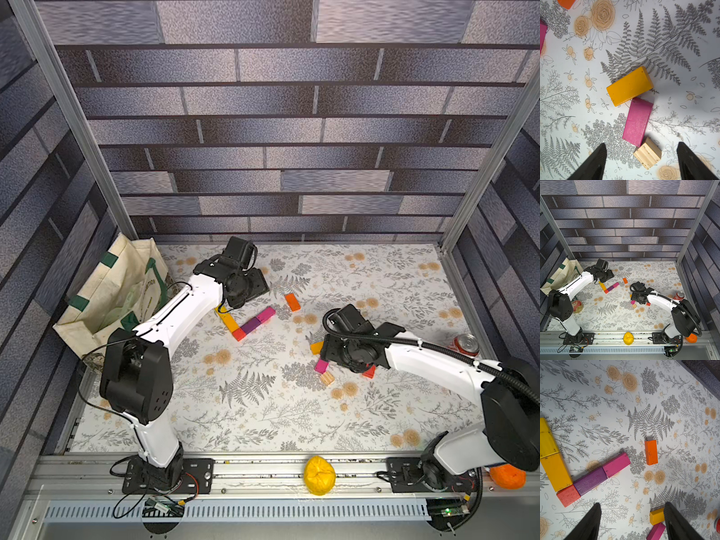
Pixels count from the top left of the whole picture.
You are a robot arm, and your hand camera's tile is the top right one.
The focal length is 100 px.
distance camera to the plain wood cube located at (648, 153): 140 millimeters
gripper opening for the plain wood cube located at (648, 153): 32 millimeters
